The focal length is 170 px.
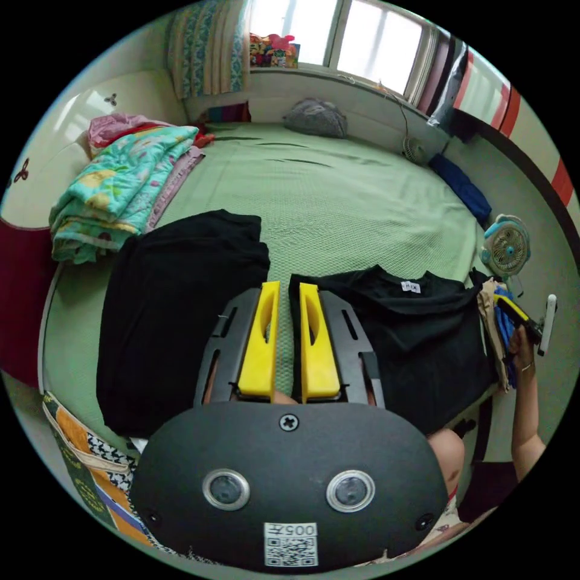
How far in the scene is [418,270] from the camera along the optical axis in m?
0.488

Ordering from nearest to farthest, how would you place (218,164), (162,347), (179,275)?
1. (162,347)
2. (179,275)
3. (218,164)

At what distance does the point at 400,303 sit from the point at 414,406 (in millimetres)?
287

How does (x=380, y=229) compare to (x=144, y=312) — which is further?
(x=380, y=229)

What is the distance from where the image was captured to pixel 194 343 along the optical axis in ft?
0.853

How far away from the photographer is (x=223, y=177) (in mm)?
605

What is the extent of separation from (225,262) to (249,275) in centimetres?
5.7

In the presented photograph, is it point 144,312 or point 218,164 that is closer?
point 144,312

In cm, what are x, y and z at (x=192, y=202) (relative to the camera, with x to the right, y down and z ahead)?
(-38.2, -35.6, 52.2)

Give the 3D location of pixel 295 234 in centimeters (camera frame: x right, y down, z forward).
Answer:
(1.0, -17.8, 47.2)

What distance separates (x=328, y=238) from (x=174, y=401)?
1.776 feet

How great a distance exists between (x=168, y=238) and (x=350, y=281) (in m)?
0.453

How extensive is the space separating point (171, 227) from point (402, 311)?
2.070ft

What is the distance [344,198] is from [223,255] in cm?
53.9

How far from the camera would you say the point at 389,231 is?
545 mm

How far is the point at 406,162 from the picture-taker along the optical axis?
1.103m

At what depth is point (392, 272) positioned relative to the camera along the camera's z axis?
18.25 inches

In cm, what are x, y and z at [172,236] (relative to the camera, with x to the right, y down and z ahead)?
(-27.6, -13.5, 31.7)

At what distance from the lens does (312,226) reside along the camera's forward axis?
1.622 ft

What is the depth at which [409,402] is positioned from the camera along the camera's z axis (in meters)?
0.321

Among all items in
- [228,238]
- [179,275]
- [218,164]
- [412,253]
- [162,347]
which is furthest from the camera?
[218,164]

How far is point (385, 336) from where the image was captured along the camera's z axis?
0.375 meters

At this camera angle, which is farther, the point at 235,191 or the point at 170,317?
the point at 235,191
